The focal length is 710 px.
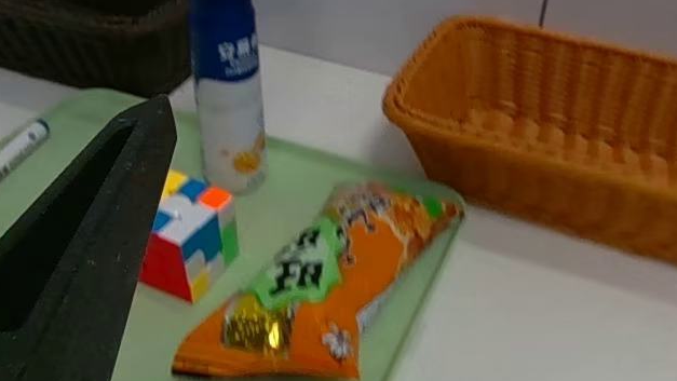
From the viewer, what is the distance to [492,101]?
63.6cm

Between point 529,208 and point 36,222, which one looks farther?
point 529,208

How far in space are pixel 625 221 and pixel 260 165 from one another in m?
0.27

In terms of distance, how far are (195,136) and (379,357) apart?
0.28 metres

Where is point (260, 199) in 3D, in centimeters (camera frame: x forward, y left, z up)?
(55.2, 5.9, -0.6)

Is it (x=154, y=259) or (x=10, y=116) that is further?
(x=10, y=116)

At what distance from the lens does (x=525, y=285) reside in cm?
48.7

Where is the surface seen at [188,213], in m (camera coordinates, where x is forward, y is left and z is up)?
(0.453, 0.094, -0.014)

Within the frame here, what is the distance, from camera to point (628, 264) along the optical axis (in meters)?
0.50

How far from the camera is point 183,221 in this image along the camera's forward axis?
0.45m

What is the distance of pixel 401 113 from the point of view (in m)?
0.49

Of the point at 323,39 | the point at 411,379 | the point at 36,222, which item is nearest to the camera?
the point at 36,222

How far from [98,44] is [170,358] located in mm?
299

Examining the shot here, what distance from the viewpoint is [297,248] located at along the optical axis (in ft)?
1.36

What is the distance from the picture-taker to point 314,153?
1.934 ft

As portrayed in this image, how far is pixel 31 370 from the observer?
0.253 ft

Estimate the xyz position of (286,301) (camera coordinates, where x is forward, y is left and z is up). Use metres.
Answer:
(0.388, 0.027, -0.060)

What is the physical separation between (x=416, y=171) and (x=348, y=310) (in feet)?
0.70

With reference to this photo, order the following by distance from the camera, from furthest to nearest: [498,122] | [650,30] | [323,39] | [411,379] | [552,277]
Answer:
[323,39] → [498,122] → [650,30] → [552,277] → [411,379]

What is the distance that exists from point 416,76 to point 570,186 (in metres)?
0.15

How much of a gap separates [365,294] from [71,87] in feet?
1.34

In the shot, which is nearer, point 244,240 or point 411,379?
point 411,379

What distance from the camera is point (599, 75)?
0.58 metres
